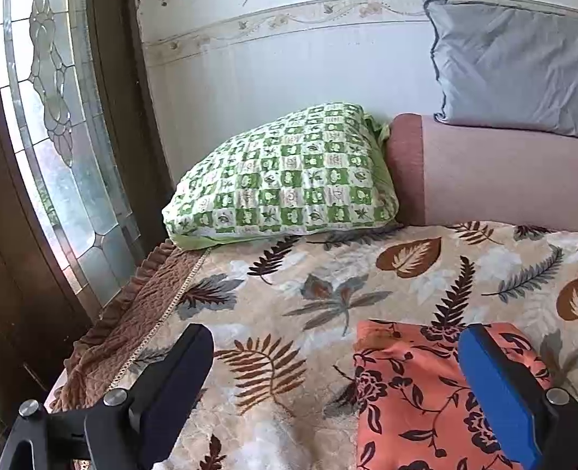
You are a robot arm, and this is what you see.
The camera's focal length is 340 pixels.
Q: From this vantage point, how far off is pixel (227, 312), in millimetres? Digits only.
A: 575
Q: What's the distance between pixel (227, 312) and pixel (146, 231), in millimetres? Digits only.
A: 749
Q: Which would the camera see as farther away: pixel (146, 231) or pixel (441, 149)?
A: pixel (146, 231)
Q: For this image, determine the depth of pixel (167, 324). Give it in millimetres. Digits only.
A: 558
Q: If I'm looking through this camera, how far away is pixel (447, 56), in millimetres? Digits only.
A: 719
Q: the depth at pixel (124, 373), in millimetres? Digits only.
A: 457
Q: I'm checking: pixel (272, 233) further than 300 mm from the camera? (yes/no)
A: Yes.
Q: What's the straight distance from pixel (272, 233) over to pixel (167, 324), in millimetres? Digits only.
A: 287
